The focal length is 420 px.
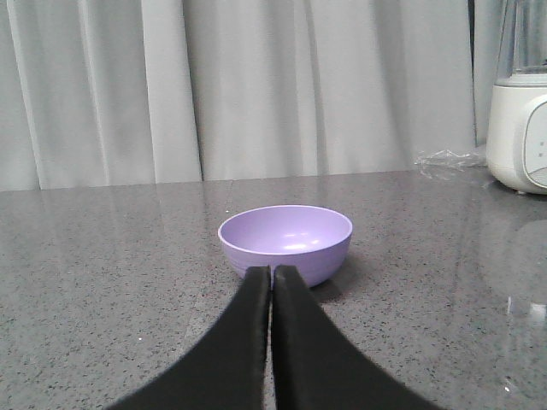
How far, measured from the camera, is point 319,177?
2.790ft

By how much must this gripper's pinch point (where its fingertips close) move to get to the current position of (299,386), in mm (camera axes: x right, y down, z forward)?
(4, 0, -55)

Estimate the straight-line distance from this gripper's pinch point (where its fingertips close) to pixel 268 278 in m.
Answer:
0.014

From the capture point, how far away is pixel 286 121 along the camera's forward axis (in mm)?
844

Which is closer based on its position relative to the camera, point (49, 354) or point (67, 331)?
point (49, 354)

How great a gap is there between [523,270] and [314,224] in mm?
213

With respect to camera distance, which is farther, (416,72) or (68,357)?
(416,72)

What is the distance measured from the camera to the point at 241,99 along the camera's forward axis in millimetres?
837

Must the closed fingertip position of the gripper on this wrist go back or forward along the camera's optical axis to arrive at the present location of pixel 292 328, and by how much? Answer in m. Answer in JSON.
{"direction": "back", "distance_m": 0.035}

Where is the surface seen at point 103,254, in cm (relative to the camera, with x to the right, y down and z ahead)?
(-20.9, 7.8, 53.2)

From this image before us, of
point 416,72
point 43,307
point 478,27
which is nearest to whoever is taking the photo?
point 43,307

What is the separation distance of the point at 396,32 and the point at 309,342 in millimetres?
843

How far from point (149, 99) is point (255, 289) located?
776 millimetres

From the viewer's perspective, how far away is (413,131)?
2.852ft

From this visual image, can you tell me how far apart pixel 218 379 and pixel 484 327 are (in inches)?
13.34

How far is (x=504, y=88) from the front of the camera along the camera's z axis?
65.3cm

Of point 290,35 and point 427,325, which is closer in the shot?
point 427,325

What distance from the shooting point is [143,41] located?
80.8 centimetres

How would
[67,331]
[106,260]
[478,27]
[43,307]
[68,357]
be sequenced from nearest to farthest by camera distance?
1. [68,357]
2. [67,331]
3. [43,307]
4. [106,260]
5. [478,27]

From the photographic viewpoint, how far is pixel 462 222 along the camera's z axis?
56.9 centimetres

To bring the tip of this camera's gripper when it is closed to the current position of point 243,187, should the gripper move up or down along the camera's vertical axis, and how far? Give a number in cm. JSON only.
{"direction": "up", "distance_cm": 3.7}

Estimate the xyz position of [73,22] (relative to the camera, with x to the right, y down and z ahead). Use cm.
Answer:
(-37.0, -31.3, 79.8)

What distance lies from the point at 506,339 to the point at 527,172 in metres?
0.374

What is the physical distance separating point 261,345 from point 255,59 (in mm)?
785

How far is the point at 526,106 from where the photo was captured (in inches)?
23.89

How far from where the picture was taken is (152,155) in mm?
858

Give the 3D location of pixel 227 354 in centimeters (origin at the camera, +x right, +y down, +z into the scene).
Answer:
(-0.8, 2.8, 7.4)
